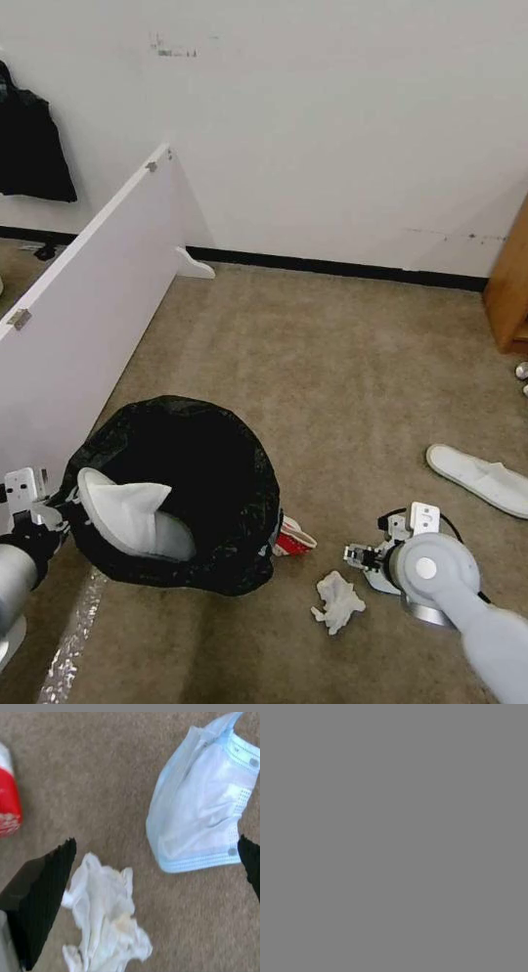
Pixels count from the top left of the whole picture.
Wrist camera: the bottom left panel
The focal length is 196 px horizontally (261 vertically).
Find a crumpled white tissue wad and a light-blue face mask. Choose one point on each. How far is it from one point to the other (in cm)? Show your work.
Crumpled white tissue wad: at (107, 914), depth ≈ 17.0 cm
Light-blue face mask: at (201, 818), depth ≈ 16.6 cm
Gap across the image ≈ 10.2 cm
Depth gap = 17.0 - 16.6 = 0.4 cm
Straight-line distance = sqrt(gap across the image^2 + depth gap^2) = sqrt(10.2^2 + 0.4^2) = 10.2 cm
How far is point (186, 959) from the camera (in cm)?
19.6
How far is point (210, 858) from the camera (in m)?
0.176
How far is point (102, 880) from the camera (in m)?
0.176
